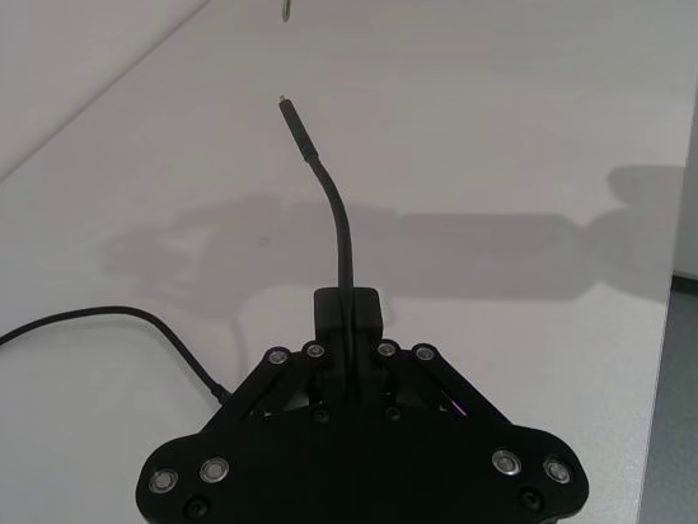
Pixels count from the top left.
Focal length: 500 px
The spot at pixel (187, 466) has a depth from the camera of 10.1 centimeters.
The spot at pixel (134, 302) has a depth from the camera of 31.5 centimeters.
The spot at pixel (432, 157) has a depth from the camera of 38.0 centimeters.
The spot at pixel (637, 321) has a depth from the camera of 28.1 centimeters.
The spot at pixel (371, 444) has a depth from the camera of 10.6 centimeters.
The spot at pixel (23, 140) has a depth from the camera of 45.1 centimeters.
